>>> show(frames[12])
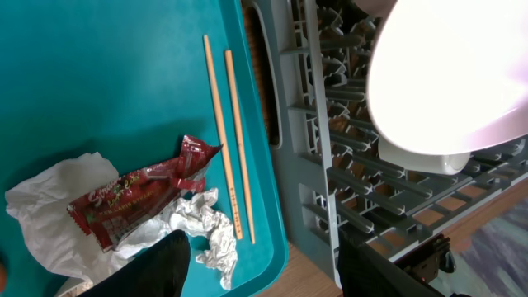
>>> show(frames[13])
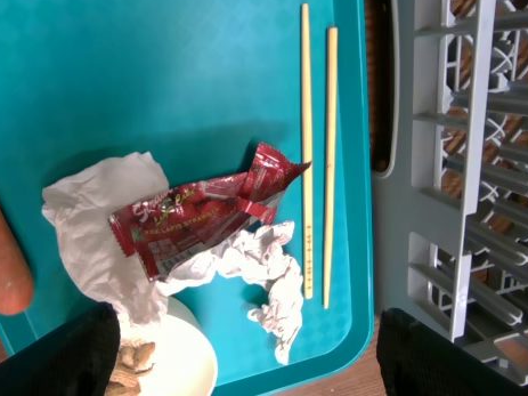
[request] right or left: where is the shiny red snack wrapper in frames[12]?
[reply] left
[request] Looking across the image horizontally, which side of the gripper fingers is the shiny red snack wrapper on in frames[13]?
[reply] left
